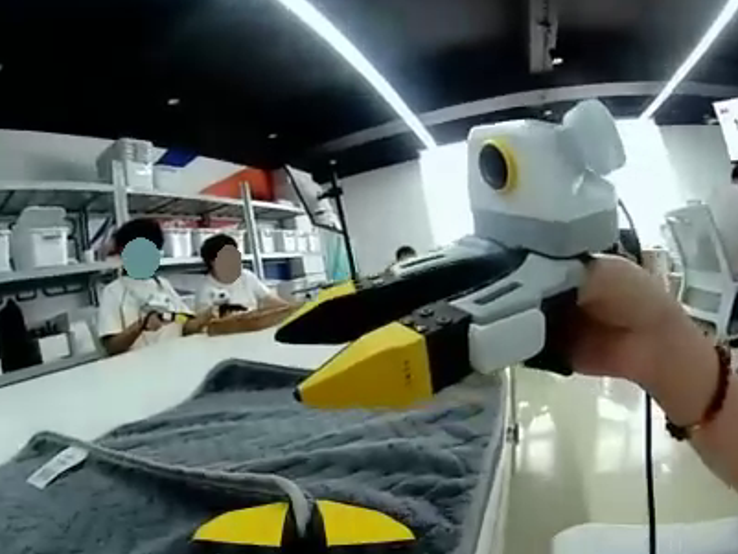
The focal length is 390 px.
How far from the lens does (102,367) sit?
805 millimetres

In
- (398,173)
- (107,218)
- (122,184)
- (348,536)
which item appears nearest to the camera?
(348,536)

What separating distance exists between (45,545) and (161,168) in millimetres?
3310

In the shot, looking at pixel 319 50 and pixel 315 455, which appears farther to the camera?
pixel 319 50

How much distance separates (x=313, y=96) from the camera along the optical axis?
3.883 metres

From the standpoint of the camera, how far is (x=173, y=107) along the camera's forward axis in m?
3.067

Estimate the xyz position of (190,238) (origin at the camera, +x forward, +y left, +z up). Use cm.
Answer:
(302.6, 148.3, 35.9)

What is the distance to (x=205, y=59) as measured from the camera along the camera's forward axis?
267.9 centimetres

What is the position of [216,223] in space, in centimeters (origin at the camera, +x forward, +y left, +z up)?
(382.0, 156.8, 59.0)

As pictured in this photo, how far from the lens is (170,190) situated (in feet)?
9.438

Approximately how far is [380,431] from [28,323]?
2.928m

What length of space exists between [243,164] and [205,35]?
2276 millimetres

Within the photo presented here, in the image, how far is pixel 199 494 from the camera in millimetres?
166

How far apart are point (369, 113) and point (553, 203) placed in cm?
487.6

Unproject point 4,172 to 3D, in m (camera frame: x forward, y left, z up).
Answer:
(1.853, 2.597, 0.930)

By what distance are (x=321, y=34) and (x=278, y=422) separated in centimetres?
271.4

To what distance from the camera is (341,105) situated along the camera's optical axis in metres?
4.254

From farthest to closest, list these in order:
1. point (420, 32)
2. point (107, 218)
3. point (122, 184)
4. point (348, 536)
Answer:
1. point (420, 32)
2. point (107, 218)
3. point (122, 184)
4. point (348, 536)

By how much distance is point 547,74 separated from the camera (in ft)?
13.114

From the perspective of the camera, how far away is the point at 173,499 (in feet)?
0.540

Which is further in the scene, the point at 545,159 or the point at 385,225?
the point at 385,225

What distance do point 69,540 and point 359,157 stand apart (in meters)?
5.737
